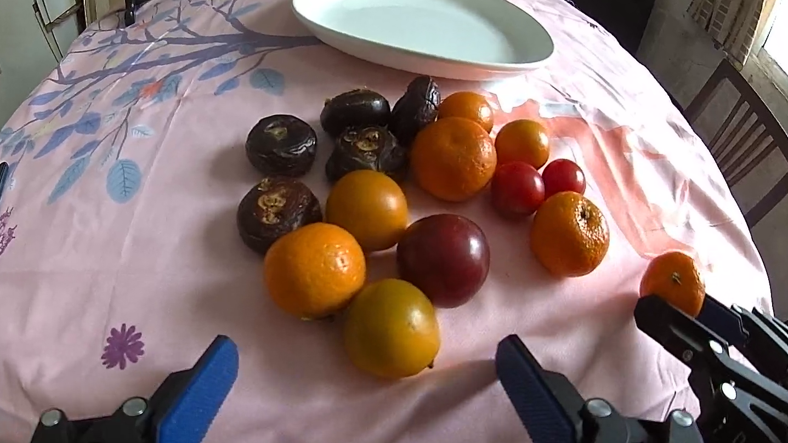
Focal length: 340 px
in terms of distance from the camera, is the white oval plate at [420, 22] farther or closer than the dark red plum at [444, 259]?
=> farther
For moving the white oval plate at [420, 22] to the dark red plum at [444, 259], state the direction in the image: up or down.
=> down
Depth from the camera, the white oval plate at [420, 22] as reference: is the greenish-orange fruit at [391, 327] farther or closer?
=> closer
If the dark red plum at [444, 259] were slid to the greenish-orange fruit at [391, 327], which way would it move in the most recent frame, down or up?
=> down
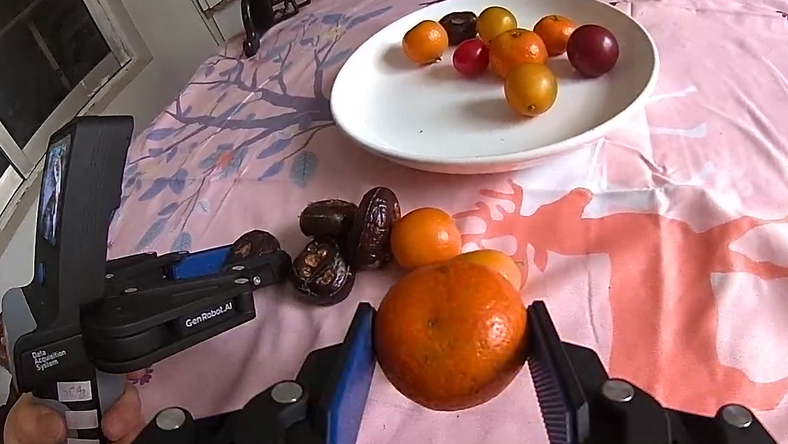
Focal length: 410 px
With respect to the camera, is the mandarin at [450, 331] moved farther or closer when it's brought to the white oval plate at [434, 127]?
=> farther
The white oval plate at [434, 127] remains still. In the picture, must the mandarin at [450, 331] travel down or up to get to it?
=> up
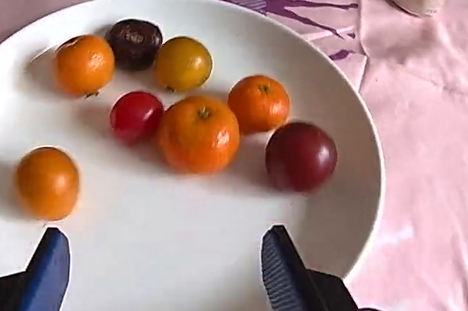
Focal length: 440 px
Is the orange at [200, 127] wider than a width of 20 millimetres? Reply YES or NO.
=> YES
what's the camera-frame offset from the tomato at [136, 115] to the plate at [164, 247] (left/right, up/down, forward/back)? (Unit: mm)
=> right by 16 millimetres, down by 71 millimetres, back by 28 millimetres
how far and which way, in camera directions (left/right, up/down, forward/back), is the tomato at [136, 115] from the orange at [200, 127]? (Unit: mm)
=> left by 36 millimetres, up by 7 millimetres, forward by 18 millimetres
